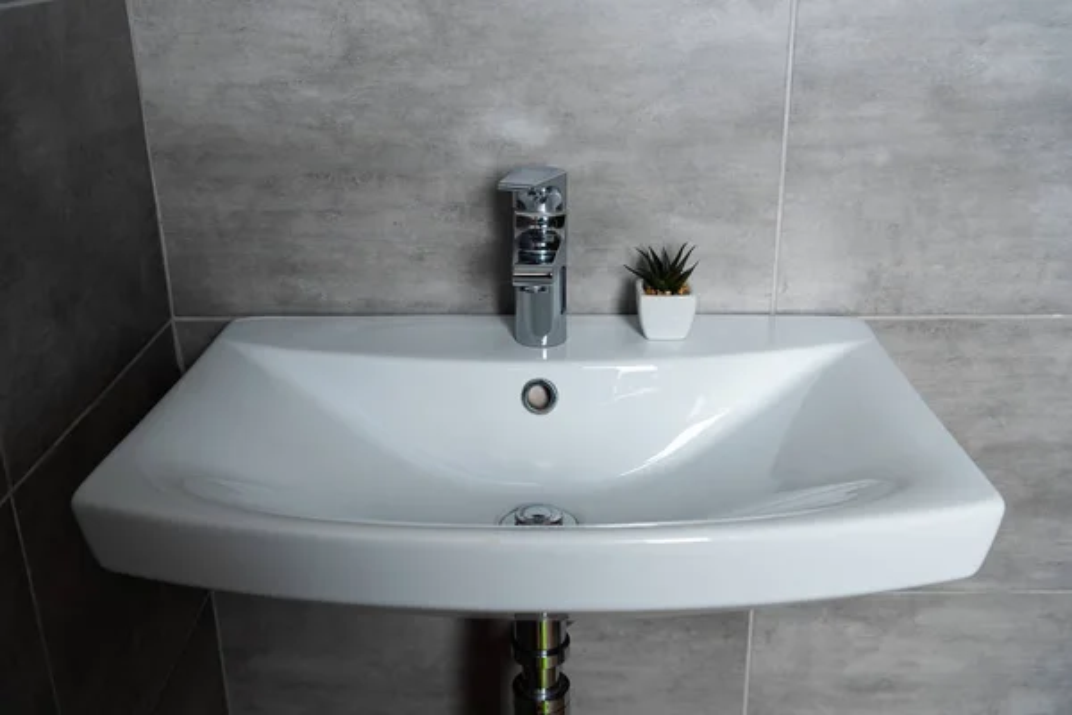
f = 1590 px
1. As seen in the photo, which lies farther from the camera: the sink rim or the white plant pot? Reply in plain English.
Looks like the white plant pot.
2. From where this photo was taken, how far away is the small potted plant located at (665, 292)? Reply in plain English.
1.47 metres or so.
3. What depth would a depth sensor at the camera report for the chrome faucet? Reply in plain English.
It's about 1.41 metres away.
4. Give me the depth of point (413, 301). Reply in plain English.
It's 1.55 metres away.
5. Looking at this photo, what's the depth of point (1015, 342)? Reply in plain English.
Looks like 1.55 metres.
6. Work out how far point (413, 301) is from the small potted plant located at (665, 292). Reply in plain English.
About 0.25 metres.
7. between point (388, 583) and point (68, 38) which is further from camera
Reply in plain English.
It would be point (68, 38).
